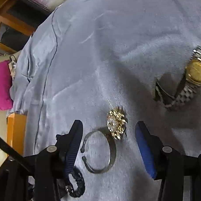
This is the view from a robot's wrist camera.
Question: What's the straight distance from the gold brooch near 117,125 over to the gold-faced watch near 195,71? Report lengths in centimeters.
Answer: 10.5 centimeters.

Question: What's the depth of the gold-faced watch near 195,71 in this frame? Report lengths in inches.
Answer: 4.6 inches.

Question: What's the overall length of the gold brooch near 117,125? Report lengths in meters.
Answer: 0.041 meters.

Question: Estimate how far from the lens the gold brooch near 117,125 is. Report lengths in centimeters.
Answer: 15.3 centimeters.

